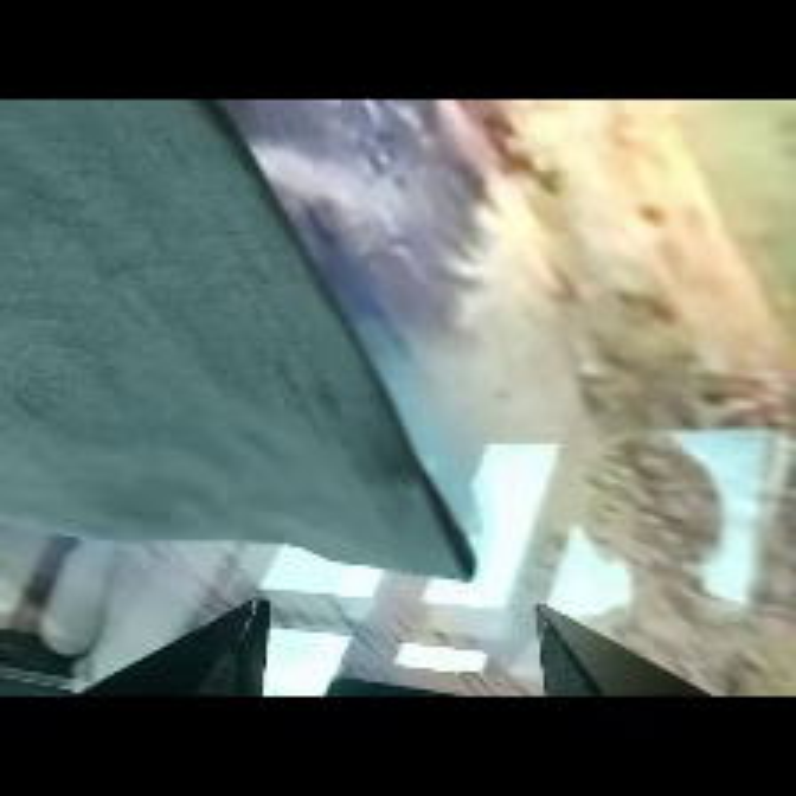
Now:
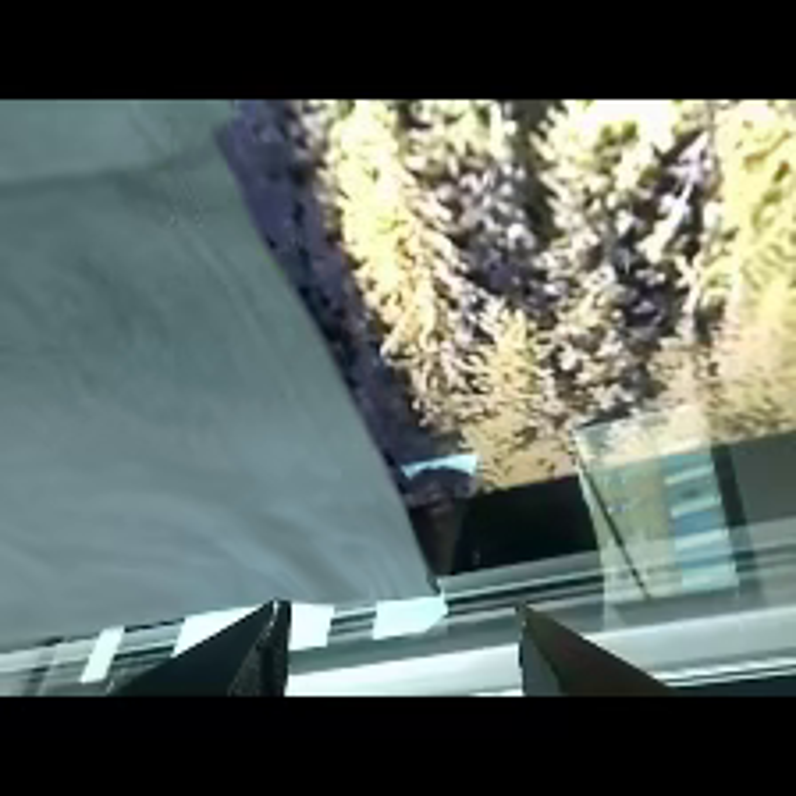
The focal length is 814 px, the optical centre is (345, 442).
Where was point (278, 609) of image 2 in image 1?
on the gripper
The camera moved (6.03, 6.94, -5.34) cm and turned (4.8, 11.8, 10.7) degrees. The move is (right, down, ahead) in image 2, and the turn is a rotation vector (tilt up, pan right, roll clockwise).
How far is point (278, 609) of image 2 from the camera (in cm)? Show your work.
Same point in image 1: it moves with the camera, so can't triangulate
Depth by eye ≈ 19.0 cm
